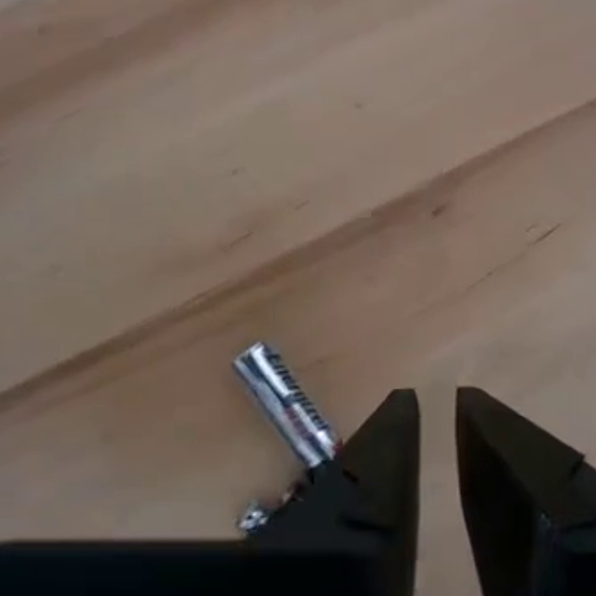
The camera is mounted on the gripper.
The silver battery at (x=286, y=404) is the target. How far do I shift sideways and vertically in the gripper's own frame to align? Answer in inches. left by 1.4, down by 0.8
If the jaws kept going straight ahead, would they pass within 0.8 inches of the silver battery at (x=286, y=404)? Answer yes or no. no
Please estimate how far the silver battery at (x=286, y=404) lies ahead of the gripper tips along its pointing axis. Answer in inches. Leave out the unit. 1.7
